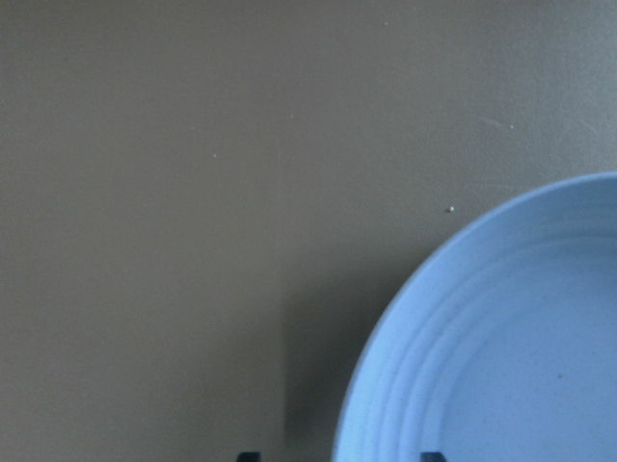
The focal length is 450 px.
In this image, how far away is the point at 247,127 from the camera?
18.3cm

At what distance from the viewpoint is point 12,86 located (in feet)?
0.585

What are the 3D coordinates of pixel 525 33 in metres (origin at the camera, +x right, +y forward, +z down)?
(0.095, 0.196, -0.088)

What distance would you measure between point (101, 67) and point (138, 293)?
0.093m

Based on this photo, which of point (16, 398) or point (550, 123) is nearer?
point (16, 398)

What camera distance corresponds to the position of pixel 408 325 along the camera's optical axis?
161mm

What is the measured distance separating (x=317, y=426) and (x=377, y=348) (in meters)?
0.045

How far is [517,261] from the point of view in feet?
0.571

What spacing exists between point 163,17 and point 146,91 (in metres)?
0.033

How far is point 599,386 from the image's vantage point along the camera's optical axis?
0.582ft

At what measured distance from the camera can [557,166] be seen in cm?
19.1

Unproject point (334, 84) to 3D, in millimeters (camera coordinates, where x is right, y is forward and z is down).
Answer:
(10, 188, -63)

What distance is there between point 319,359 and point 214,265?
0.055 metres

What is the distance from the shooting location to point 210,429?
0.170 meters

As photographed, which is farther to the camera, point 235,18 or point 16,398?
point 235,18

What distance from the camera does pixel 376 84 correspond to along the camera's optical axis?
18.9 centimetres

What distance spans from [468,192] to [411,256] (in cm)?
3.6

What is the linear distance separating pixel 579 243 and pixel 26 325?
216 millimetres

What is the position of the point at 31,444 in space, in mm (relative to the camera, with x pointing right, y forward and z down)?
(-103, 165, 78)

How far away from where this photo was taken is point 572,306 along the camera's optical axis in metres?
0.179
